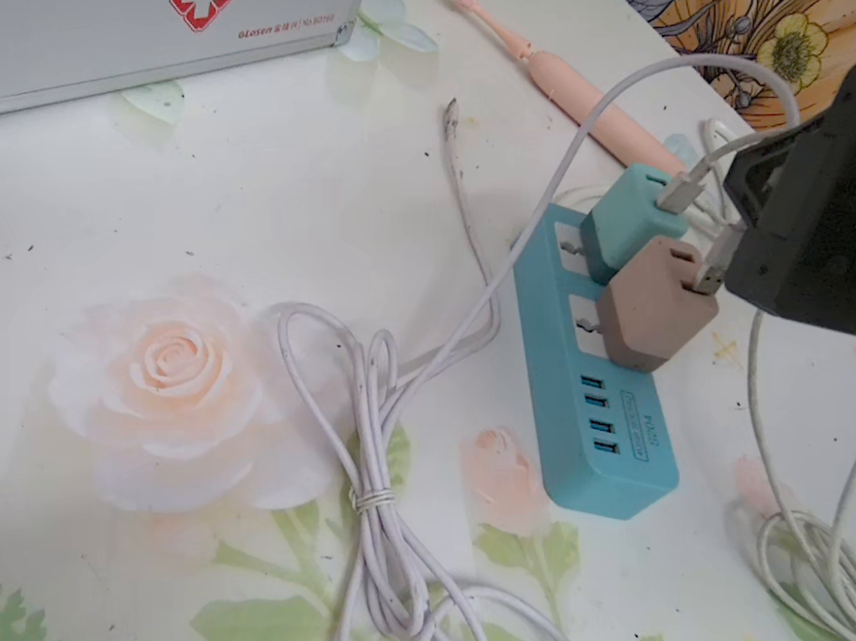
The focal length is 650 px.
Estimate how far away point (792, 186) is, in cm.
18.3
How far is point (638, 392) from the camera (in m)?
0.312
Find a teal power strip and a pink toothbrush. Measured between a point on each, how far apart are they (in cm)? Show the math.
Teal power strip: pixel (606, 453), depth ≈ 28.9 cm
Pink toothbrush: pixel (574, 94), depth ≈ 48.1 cm
Difference in the image plane ≈ 23.1 cm
Depth difference = 48.1 - 28.9 = 19.2 cm
Distance = √(difference in the image plane² + depth difference²) = √(23.1² + 19.2²) = 30.0 cm
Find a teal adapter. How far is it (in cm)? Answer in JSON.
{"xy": [625, 220], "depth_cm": 32.7}
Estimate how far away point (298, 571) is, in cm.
24.6
